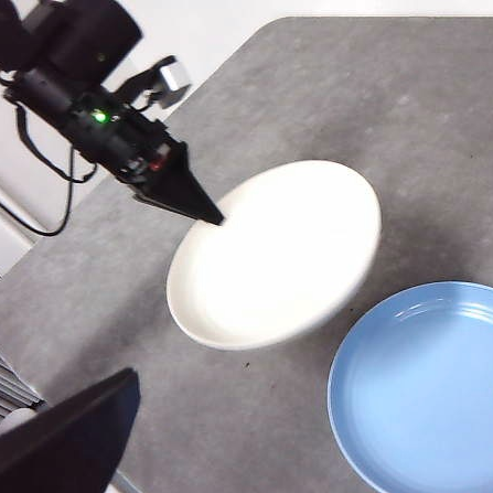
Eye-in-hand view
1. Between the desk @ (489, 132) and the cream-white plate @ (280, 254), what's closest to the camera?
the cream-white plate
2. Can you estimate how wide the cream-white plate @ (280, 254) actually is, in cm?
19.0 cm
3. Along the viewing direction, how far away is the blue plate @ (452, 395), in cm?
41.7 cm
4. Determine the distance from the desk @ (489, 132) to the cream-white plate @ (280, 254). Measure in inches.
12.5 in
